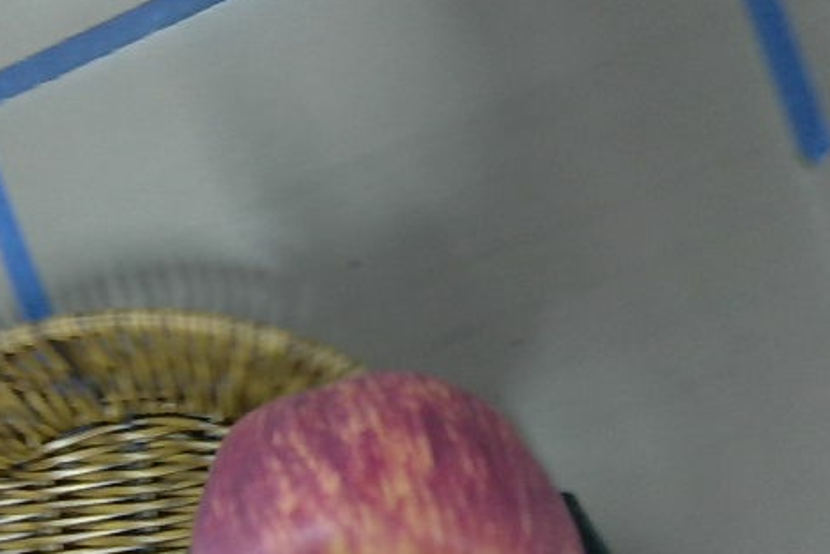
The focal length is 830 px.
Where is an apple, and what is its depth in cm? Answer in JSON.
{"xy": [386, 546], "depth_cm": 10.4}
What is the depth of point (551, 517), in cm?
11.5
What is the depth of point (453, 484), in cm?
10.9
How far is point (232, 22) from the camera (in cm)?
26.5
